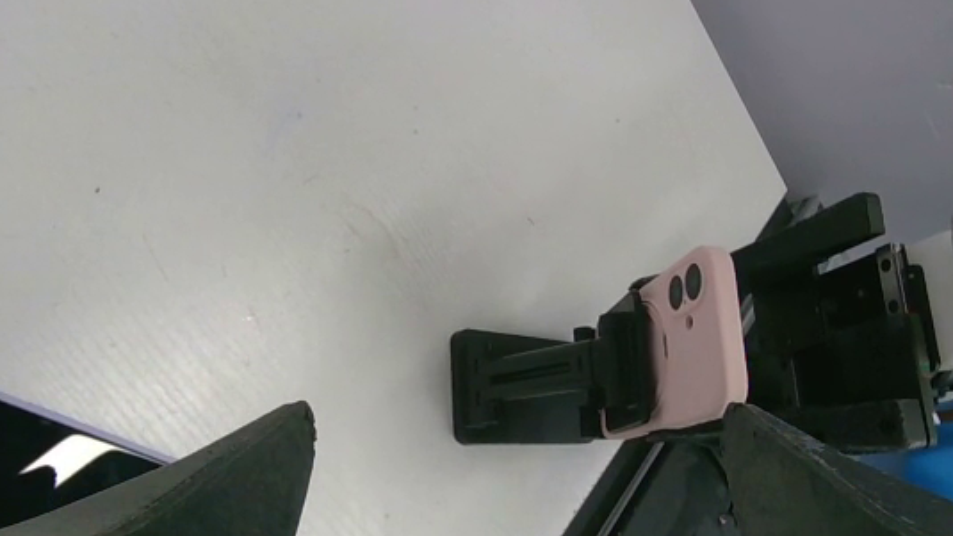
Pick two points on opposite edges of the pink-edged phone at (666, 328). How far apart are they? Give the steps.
Real size ~ 7.3 cm
Edges: (660, 274), (678, 428)
Size in pixels = sqrt((678 - 660)**2 + (428 - 274)**2) = 155 px
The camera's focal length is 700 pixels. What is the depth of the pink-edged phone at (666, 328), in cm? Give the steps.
Depth = focal length * real size / size in pixels = 700 * 7.3 / 155 = 33.0 cm
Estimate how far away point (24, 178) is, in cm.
29.2
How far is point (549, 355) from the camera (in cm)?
38.2
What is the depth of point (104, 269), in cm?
30.6
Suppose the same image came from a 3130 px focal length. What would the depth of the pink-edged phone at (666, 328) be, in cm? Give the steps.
Depth = focal length * real size / size in pixels = 3130 * 7.3 / 155 = 147.4 cm
